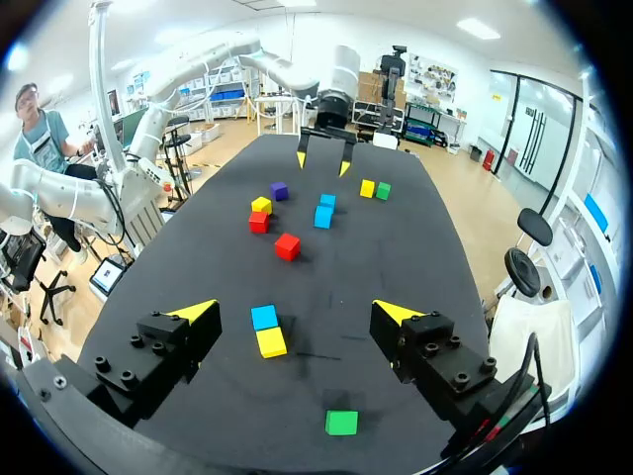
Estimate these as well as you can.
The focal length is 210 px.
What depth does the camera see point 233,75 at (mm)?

3145 mm.

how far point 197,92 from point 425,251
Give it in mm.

4904 mm.

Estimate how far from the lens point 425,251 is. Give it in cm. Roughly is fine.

37 cm.

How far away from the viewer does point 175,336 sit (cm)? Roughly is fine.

6 cm.

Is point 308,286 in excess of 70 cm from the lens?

Nope.

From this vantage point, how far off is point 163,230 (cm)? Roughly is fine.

39 cm.

